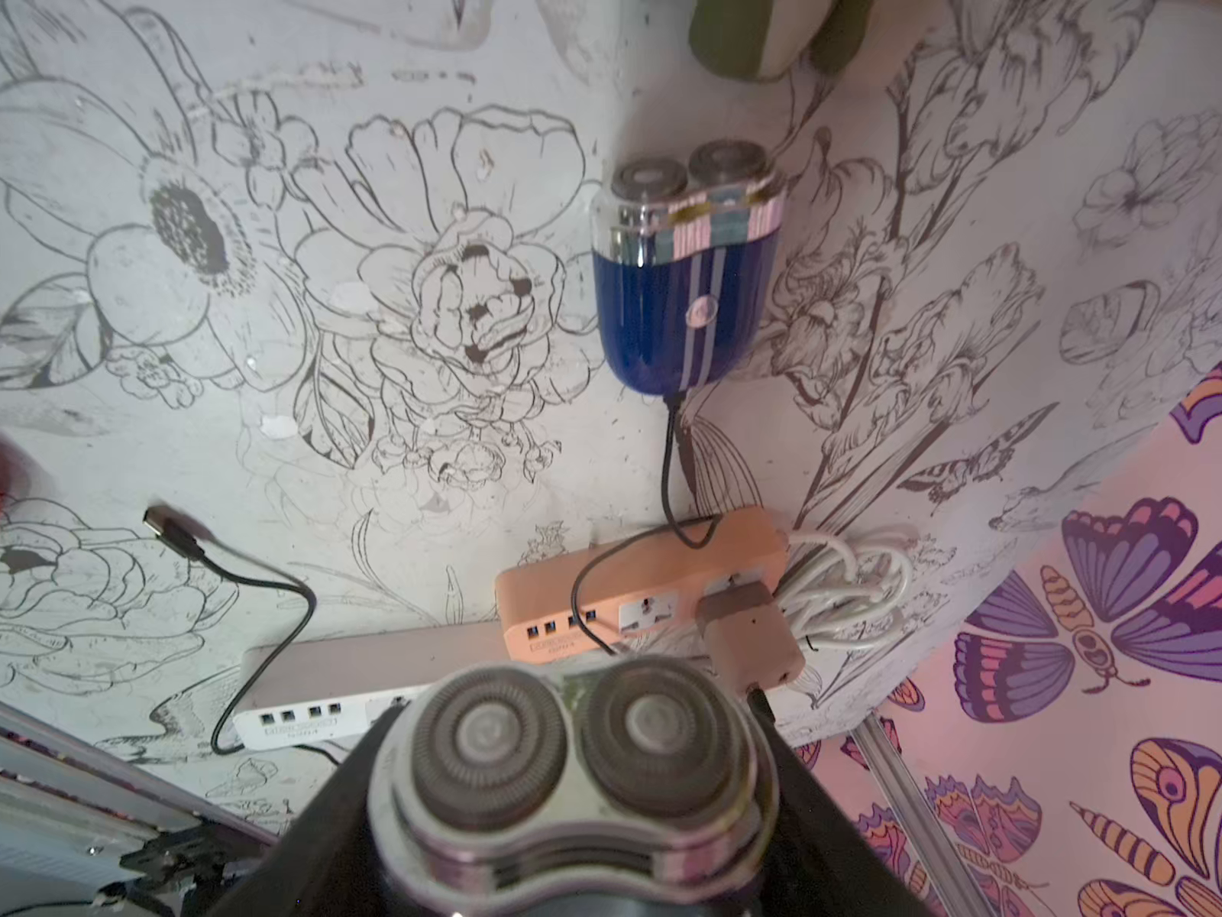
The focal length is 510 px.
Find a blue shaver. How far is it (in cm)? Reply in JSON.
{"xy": [684, 224], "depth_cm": 13.7}
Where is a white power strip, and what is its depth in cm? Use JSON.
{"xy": [328, 685], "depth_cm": 26.4}
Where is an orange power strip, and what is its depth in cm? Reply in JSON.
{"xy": [643, 590], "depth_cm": 26.8}
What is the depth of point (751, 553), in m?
0.277
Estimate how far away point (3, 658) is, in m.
0.229
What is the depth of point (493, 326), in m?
0.181
